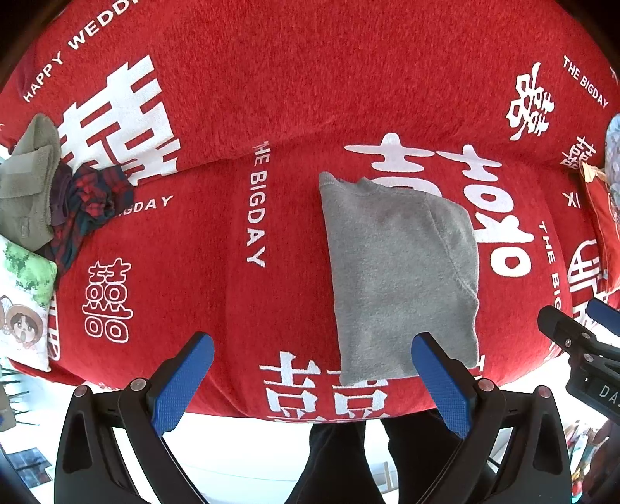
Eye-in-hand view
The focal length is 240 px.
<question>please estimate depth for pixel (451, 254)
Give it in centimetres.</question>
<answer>30.0 centimetres</answer>
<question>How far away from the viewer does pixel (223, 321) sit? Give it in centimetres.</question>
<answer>37.0 centimetres</answer>
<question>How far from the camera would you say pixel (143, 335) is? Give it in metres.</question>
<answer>0.344 metres</answer>
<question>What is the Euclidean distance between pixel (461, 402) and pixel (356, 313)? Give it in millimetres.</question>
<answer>226 millimetres</answer>
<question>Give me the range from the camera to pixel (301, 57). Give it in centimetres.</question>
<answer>25.8 centimetres</answer>
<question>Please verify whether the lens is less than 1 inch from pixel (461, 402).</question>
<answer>Nope</answer>
